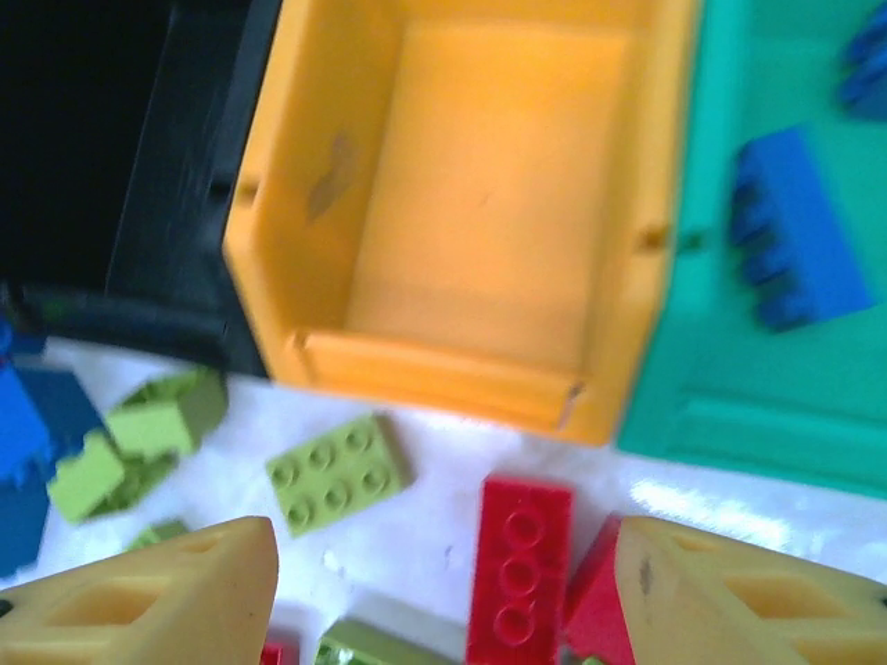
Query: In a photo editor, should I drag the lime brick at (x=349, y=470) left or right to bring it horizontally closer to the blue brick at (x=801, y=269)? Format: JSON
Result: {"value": "right"}
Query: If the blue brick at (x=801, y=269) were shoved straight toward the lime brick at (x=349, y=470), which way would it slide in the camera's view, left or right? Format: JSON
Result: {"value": "left"}
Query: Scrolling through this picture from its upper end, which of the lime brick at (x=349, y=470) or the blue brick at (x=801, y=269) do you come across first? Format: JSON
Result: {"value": "the blue brick"}
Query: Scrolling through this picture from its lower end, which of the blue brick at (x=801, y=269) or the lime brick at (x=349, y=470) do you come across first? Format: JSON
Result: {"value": "the lime brick"}
